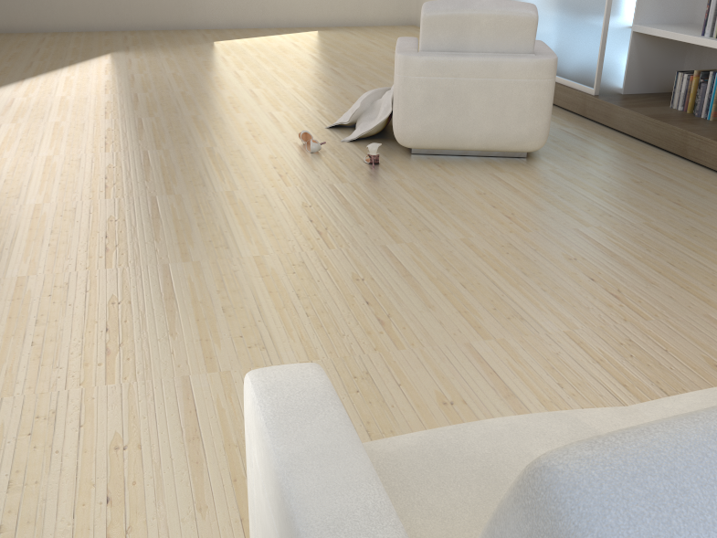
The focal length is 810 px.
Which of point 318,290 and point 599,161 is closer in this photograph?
point 318,290

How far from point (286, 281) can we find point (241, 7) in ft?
26.3

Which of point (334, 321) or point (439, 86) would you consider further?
point (439, 86)

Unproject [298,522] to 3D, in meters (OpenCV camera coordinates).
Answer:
(-0.07, 0.31, 0.98)

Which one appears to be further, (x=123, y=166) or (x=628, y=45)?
(x=628, y=45)

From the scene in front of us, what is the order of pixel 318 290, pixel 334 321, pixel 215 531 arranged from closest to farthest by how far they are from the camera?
pixel 215 531 → pixel 334 321 → pixel 318 290

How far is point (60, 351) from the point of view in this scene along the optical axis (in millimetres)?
2518

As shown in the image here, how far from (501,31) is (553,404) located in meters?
2.77

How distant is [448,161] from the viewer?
467 centimetres

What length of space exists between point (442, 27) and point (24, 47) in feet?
18.9

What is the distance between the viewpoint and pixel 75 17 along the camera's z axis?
976cm

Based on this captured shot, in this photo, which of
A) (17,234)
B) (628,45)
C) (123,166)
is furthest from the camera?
(628,45)

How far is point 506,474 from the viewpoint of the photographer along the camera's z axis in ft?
4.48

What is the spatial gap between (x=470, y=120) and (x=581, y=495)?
4.10 meters

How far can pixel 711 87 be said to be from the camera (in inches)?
196

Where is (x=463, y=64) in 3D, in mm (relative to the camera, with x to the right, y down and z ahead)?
(572, -1114, 4473)

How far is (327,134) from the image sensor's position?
521cm

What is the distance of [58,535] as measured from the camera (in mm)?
1750

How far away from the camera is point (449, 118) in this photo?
181 inches

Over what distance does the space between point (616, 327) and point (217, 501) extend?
1.53 m

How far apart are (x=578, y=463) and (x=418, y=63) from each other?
4040 millimetres

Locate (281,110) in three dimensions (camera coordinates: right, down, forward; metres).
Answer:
(-0.55, -1.13, 5.85)

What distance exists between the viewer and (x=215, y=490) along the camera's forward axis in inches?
75.1
